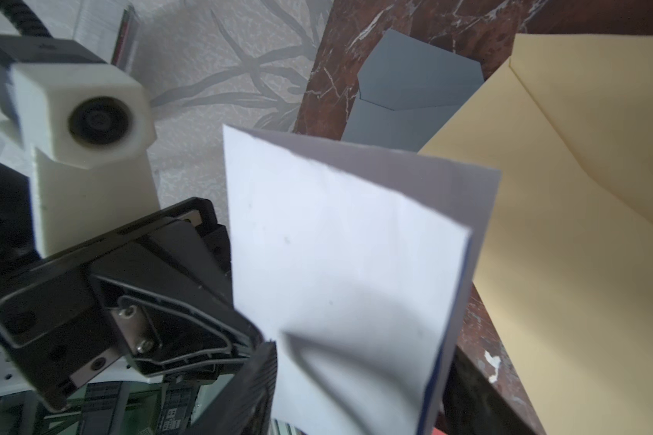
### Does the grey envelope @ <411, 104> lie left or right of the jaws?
right

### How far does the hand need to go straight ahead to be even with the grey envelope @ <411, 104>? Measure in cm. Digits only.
24.6

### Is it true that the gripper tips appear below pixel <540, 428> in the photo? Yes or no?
no

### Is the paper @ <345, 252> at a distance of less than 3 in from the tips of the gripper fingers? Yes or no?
yes

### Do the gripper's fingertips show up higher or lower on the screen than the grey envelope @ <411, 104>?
lower

